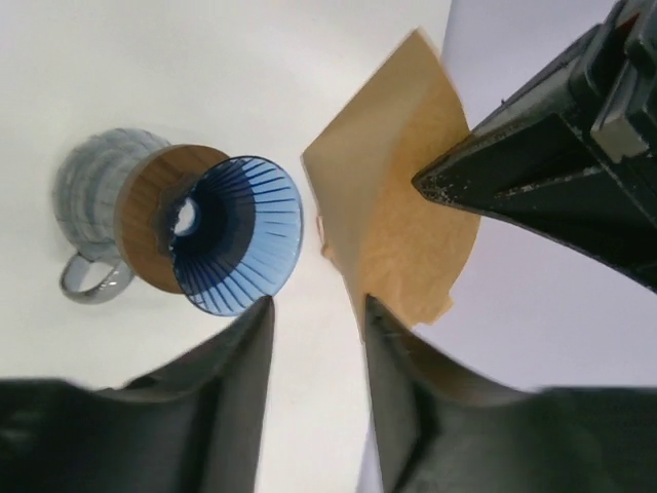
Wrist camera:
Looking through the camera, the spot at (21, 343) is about 295 millimetres away.
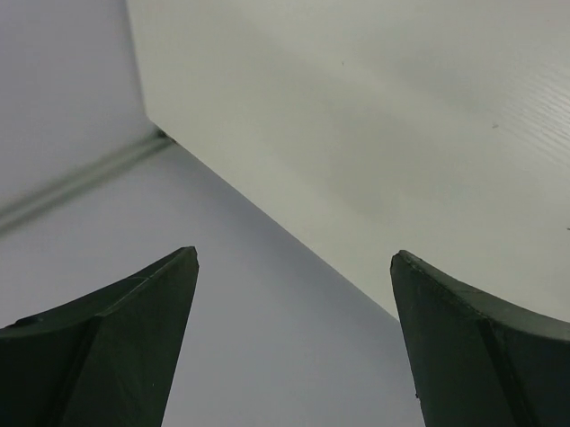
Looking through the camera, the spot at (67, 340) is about 67 millimetres away.
